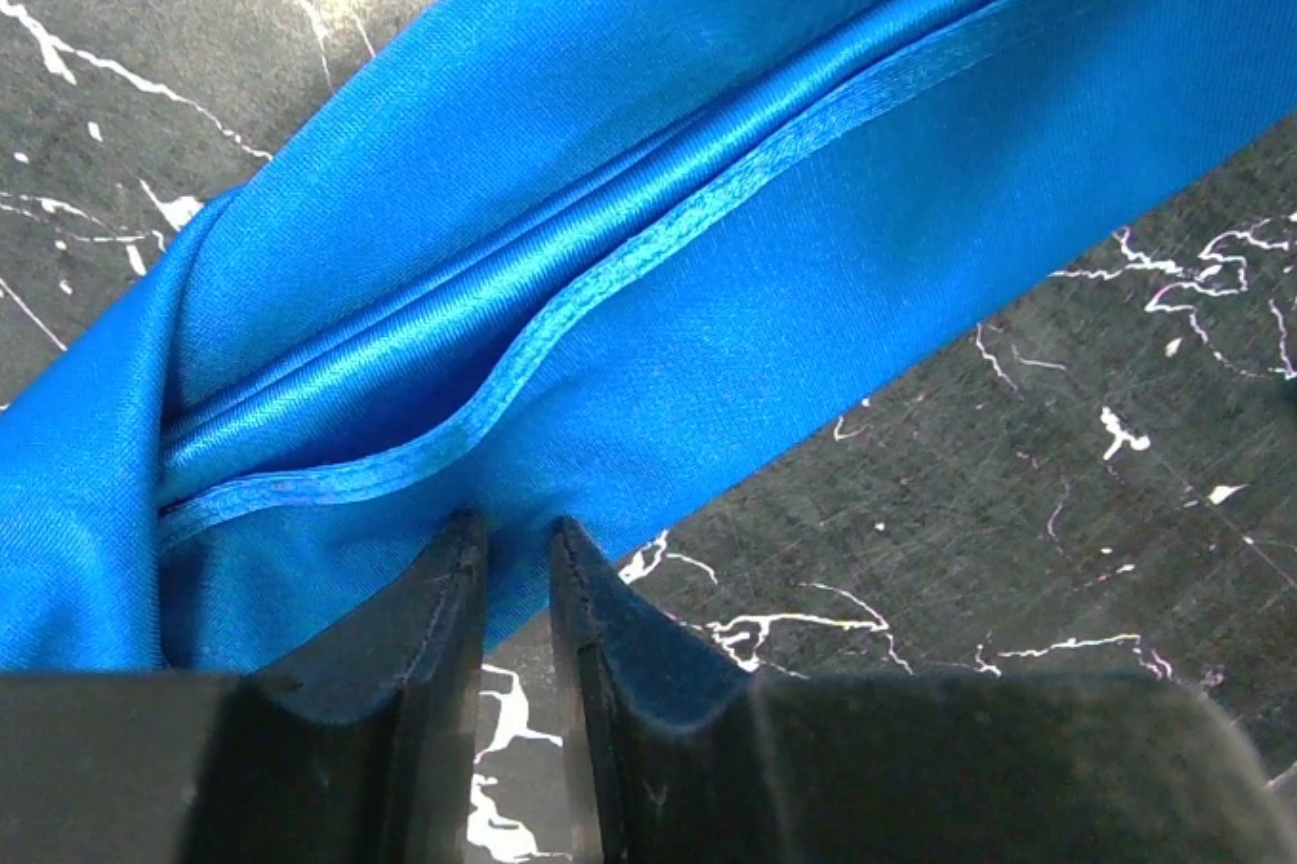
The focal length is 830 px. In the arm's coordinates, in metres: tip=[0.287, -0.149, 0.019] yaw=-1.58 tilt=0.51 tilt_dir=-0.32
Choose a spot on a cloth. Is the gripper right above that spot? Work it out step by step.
Cloth: at (679, 184)
Where the gripper would land: (513, 527)
Gap right in the picture ≈ 0.022 m
Gap up in the picture ≈ 0.061 m
Picture right, in the arm's axes = (cos(yaw), sin(yaw)) = (cos(-1.58), sin(-1.58)) = (-0.009, -1.000)
Picture up, in the arm's axes = (-sin(yaw), cos(yaw)) = (1.000, -0.009)
Move = gap right × picture right + gap up × picture up = 0.022 × (-0.009, -1.000) + 0.061 × (1.000, -0.009) = (0.061, -0.023) m
Goal = tip + move = (0.287, -0.149) + (0.061, -0.023) = (0.348, -0.172) m
Length of the move = √(0.061² + (-0.023)²) = 0.065 m
Lined up (within 0.02 m)? 0.065 ≥ 0.02, so no
